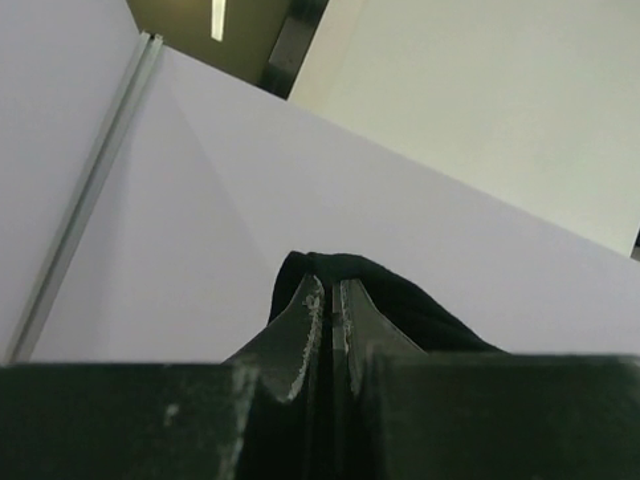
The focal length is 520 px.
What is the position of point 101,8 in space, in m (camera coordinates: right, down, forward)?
(-0.254, -0.269, 0.600)

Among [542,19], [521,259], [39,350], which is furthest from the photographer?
[542,19]

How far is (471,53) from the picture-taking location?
1.00 m

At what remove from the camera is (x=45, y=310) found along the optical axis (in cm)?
78.8

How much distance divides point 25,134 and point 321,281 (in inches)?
20.80

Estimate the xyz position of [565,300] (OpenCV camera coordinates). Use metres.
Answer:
(0.454, 0.112, 0.944)

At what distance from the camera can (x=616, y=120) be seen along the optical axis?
1.08 m

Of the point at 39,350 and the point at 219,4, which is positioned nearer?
the point at 39,350

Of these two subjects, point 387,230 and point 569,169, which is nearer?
point 387,230

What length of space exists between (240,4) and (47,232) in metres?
0.51

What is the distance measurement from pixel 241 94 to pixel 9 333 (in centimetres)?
48.4

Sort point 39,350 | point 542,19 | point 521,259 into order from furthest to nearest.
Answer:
point 542,19 > point 521,259 > point 39,350

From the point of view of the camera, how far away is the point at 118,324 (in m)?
0.82

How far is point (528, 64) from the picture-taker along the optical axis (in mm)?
1028

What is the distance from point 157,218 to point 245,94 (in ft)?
0.79

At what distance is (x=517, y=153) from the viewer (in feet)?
3.40

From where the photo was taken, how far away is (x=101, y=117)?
75.5 cm

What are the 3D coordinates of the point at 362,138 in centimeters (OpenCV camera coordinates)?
(7.1, -17.0, 86.5)

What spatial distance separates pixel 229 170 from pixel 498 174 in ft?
1.78

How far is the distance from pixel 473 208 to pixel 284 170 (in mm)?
338

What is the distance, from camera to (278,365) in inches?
3.26

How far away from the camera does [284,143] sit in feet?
2.77

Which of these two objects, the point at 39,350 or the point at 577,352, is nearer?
the point at 39,350
